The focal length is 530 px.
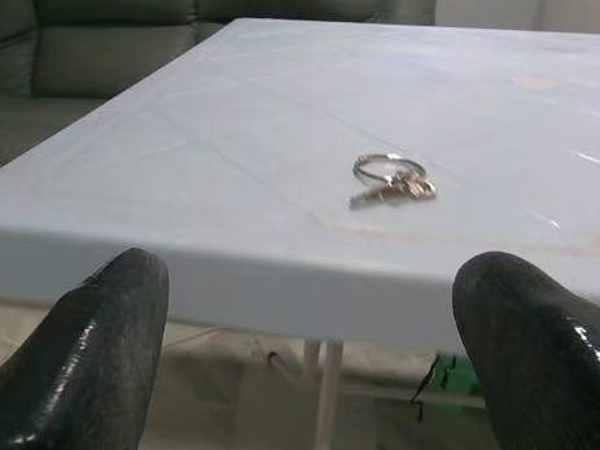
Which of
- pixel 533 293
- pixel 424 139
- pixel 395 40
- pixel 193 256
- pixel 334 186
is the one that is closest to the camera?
pixel 533 293

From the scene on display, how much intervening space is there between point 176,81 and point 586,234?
36.1 centimetres

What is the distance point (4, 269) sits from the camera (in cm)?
22.5

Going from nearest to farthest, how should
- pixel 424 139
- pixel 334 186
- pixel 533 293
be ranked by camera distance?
pixel 533 293, pixel 334 186, pixel 424 139

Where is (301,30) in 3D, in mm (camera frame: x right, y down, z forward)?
(1, -275, 762)

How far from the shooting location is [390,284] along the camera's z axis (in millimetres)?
208

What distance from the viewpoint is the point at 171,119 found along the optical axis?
0.368m

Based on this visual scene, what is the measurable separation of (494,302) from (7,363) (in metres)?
0.074

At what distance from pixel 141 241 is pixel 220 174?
0.261 ft

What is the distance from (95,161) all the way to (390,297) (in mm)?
183

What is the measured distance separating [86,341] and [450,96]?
17.01 inches

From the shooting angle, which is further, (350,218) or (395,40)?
(395,40)

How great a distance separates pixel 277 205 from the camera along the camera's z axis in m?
0.250

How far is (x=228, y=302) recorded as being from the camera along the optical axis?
0.217m

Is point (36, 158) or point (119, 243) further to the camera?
point (36, 158)

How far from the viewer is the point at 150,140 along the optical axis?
32.7 centimetres

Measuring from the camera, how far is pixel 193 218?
235 millimetres

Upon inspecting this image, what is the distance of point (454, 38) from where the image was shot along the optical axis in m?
0.752

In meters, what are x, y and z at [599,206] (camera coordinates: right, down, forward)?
(0.146, -0.009, 0.266)

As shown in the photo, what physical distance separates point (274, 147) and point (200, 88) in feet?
0.542

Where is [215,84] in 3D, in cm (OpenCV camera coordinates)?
(-7.4, -12.2, 46.5)

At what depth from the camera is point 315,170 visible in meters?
0.290

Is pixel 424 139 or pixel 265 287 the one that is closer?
pixel 265 287
